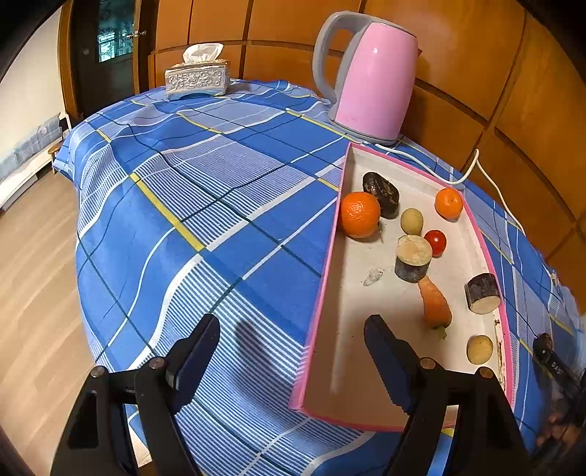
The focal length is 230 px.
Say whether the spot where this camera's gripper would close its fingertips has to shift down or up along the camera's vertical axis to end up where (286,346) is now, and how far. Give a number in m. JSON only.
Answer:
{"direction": "down", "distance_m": 0.023}

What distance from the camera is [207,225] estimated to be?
179mm

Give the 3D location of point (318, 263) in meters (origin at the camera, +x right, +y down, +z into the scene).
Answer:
(0.021, 0.007, 0.173)

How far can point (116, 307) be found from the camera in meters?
0.169

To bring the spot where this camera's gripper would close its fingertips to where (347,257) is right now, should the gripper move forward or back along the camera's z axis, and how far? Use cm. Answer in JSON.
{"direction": "forward", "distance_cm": 4.9}

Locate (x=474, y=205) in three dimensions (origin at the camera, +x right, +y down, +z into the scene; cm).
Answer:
(35.0, -9.5, 31.6)

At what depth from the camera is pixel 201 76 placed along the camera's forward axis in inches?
15.69

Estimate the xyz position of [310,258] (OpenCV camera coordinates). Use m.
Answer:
(0.014, 0.003, 0.174)

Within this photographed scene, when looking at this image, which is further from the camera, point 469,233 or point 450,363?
point 469,233

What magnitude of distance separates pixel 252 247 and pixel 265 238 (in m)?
0.014

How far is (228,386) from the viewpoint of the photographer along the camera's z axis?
135mm

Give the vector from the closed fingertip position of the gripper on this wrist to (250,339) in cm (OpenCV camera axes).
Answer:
(-2.6, 1.9, 0.5)

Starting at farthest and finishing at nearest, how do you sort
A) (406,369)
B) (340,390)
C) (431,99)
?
(431,99), (340,390), (406,369)

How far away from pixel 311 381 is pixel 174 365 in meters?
0.081

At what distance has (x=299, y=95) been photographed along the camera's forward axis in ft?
1.587

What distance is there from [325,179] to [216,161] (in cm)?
13.2

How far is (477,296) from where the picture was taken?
0.501 ft

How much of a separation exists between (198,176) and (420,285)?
243mm

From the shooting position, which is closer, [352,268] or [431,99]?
[352,268]

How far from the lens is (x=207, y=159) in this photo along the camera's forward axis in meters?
0.245

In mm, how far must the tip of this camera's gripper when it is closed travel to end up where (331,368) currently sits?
43

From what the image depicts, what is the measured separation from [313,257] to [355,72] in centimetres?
32.6

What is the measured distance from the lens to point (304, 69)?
48.8 centimetres

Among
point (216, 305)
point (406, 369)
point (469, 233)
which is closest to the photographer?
point (406, 369)

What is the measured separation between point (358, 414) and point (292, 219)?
16.2cm

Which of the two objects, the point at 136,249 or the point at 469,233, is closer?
the point at 136,249

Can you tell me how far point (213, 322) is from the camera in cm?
10.4
